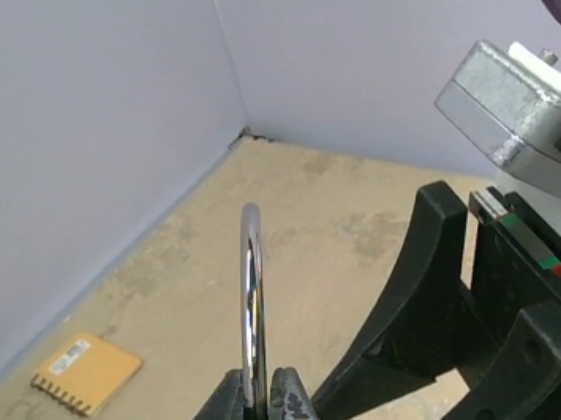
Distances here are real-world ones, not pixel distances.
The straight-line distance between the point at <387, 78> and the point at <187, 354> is 17.6 inches.
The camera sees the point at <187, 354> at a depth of 26.3 inches.
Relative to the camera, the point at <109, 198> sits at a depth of 32.7 inches.
